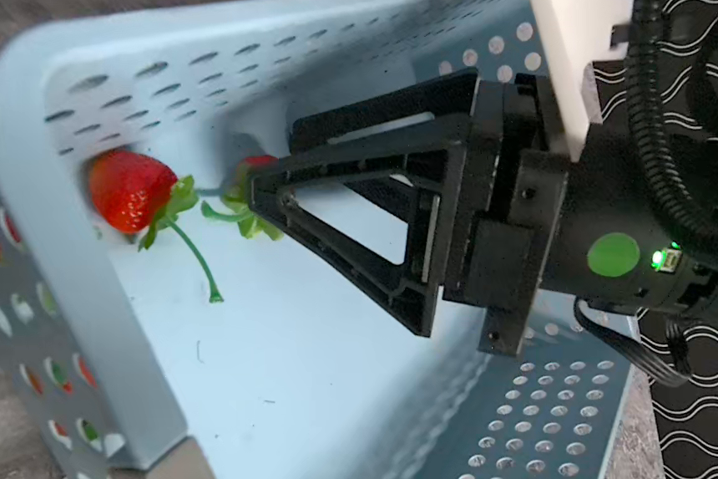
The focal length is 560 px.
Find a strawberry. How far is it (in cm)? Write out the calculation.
Pixel: (137, 191)
Endpoints: (143, 249), (193, 181)
Apparent size = √((193 - 143)² + (249 - 181)²) = 84 px
True size ≈ 2.7 cm
Depth = focal length × true size / apparent size = 560 × 2.7 / 84 = 18.0 cm
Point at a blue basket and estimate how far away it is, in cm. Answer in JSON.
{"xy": [392, 463], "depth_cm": 27.7}
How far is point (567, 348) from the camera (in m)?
0.345
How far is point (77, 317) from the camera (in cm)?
8.6
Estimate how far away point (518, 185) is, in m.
0.172
